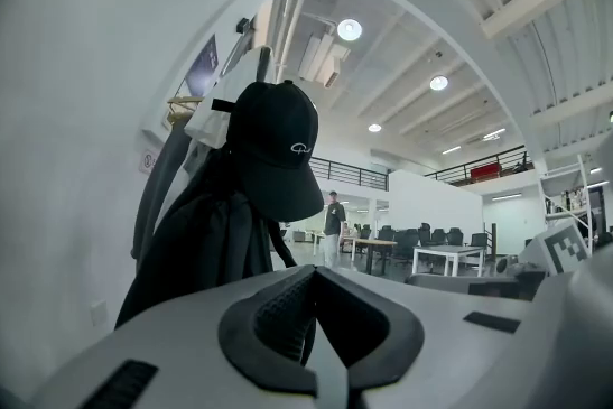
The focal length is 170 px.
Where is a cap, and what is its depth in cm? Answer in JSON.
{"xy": [271, 138], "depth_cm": 22.8}
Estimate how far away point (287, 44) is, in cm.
311.9
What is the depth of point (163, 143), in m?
0.713
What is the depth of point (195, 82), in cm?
86.6
